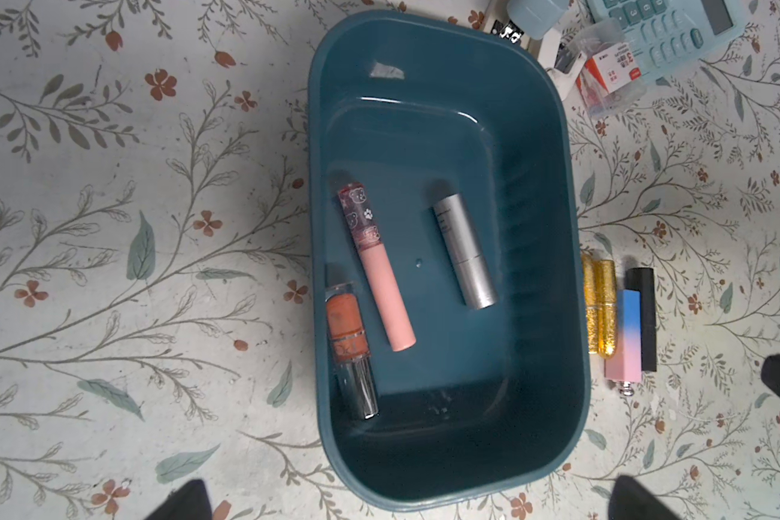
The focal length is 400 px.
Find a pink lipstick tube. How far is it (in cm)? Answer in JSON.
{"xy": [352, 196], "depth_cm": 24.7}
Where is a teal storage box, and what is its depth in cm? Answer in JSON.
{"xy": [436, 108], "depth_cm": 29.2}
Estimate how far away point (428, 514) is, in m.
0.27
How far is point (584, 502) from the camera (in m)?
0.31
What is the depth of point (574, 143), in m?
0.35
